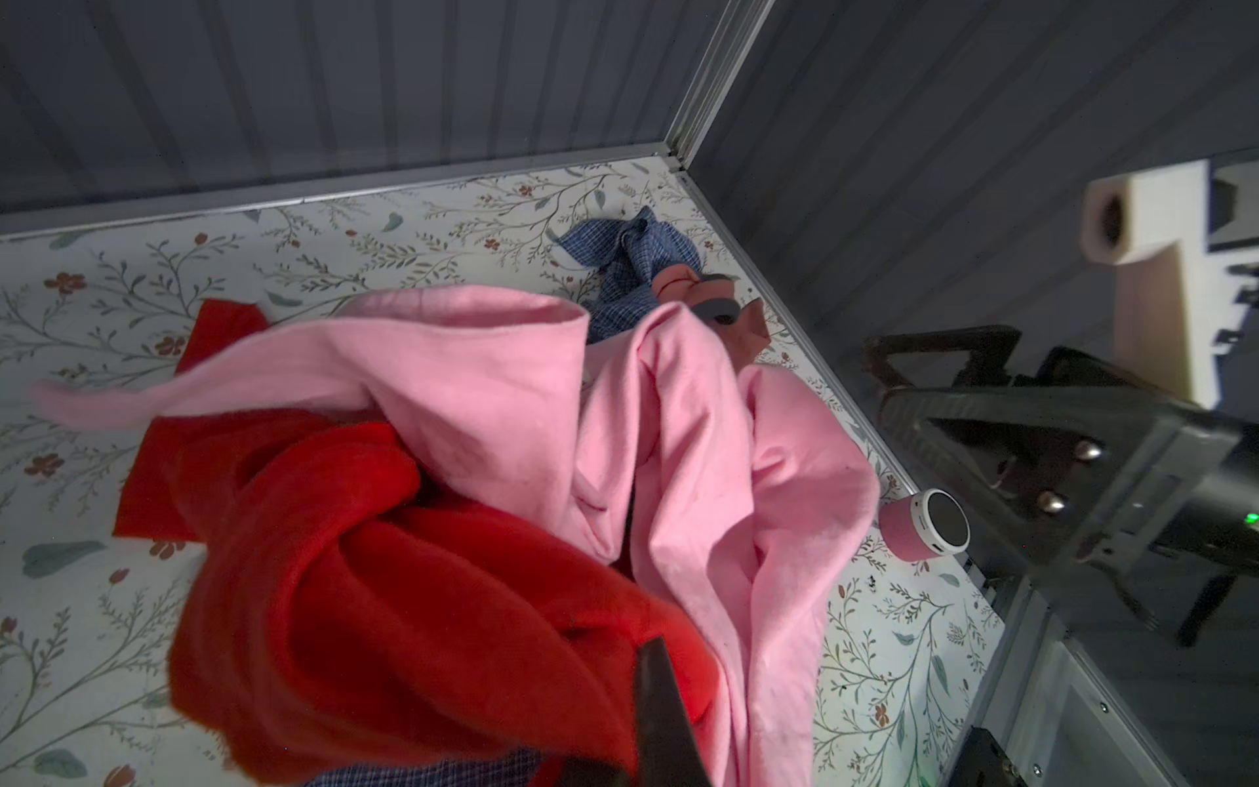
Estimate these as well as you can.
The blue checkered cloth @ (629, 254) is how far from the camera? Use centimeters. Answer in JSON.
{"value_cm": 43.5}

